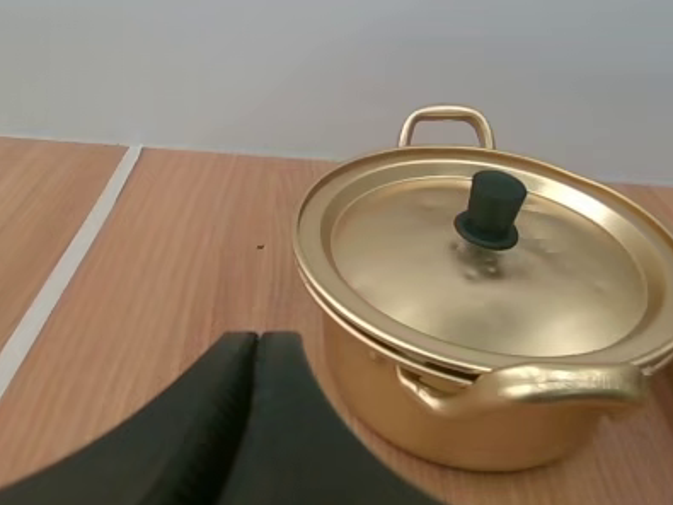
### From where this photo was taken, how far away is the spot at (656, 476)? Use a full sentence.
The distance between the lens and the spot at (656, 476) is 28.0 cm.

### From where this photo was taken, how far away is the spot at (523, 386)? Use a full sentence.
The distance between the lens and the spot at (523, 386) is 19.8 cm.

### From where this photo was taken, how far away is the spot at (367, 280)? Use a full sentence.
The distance between the lens and the spot at (367, 280) is 26.1 cm.

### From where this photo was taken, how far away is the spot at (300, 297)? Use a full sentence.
The distance between the lens and the spot at (300, 297) is 35.7 cm.

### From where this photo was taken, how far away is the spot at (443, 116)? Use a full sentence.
The distance between the lens and the spot at (443, 116) is 36.2 cm.

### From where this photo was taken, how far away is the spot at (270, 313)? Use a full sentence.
The distance between the lens and the spot at (270, 313) is 34.6 cm.

